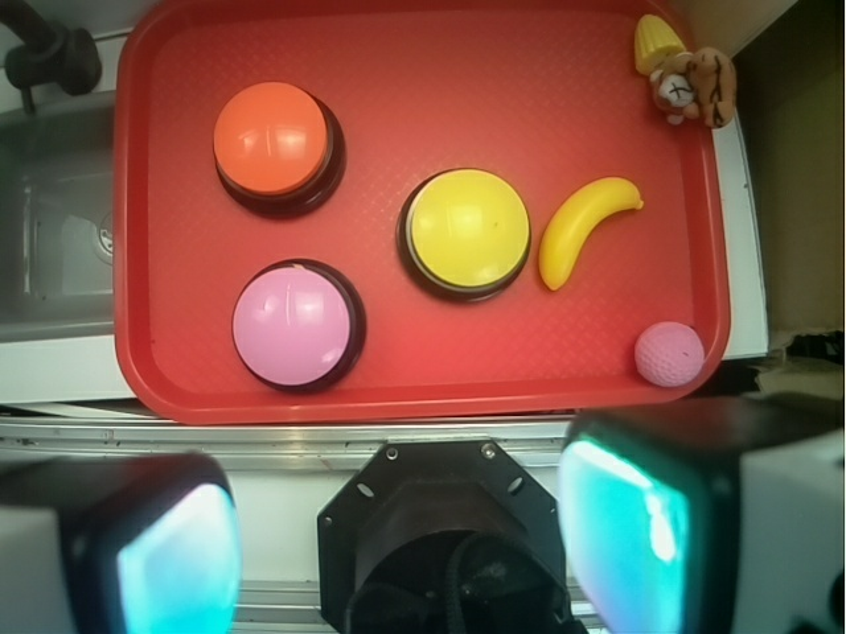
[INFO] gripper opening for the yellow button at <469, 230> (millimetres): 74
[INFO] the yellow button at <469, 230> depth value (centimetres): 26.0
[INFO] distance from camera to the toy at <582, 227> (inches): 10.8
